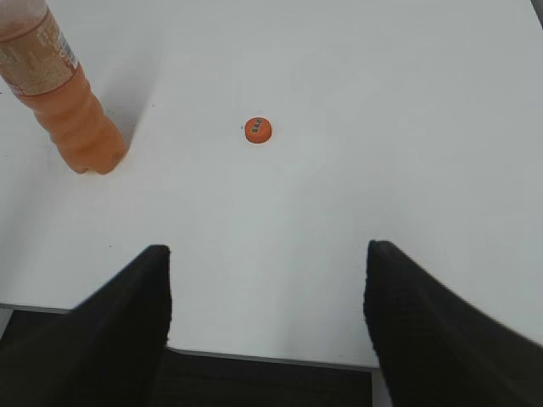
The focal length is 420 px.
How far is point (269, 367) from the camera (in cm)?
35.1
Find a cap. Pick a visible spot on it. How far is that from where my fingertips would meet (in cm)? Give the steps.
Where the fingertips would meet: at (269, 274), depth ≈ 12.1 cm
Cap: at (256, 129), depth ≈ 44.5 cm
Forward = object depth − fingertip depth = 44.5 − 12.1 = 32.4 cm
Right of the fingertips ≈ -1.7 cm
Down from the fingertips ≈ -8.8 cm
Total distance = √(forward² + right² + down²) = √(32.4² + (-1.7)² + (-8.8)²) = 33.6 cm
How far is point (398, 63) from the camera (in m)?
0.51
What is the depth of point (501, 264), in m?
0.36
